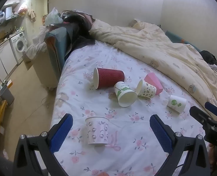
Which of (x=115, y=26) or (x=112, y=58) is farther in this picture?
(x=115, y=26)

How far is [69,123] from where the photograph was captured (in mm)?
100

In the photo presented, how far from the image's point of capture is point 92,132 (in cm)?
20.1

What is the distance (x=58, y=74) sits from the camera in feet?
1.61

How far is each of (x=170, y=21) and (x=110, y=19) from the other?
1.09m

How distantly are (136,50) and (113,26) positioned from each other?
87.9cm

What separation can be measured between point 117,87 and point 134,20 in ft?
4.83

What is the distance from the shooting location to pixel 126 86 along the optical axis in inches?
12.54

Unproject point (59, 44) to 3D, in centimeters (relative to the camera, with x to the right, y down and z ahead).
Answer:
(-25.9, -23.3, 38.9)

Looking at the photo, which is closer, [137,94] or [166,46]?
[137,94]

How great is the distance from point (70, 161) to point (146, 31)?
1413 millimetres

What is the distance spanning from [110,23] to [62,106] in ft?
4.94

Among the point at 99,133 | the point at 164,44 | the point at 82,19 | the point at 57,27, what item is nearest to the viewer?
the point at 99,133

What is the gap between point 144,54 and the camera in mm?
539

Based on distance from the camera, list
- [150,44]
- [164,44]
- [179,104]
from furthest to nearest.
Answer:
[164,44], [150,44], [179,104]

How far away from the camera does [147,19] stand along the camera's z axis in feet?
3.87

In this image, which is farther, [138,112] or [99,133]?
[138,112]

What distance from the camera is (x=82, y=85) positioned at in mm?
379

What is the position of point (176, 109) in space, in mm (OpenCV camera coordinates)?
(285, 90, 296)

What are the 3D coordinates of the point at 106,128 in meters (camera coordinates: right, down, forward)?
(-0.006, 0.105, 0.218)

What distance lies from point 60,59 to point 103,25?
809 millimetres

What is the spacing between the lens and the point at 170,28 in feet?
3.48

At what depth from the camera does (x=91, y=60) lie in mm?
511
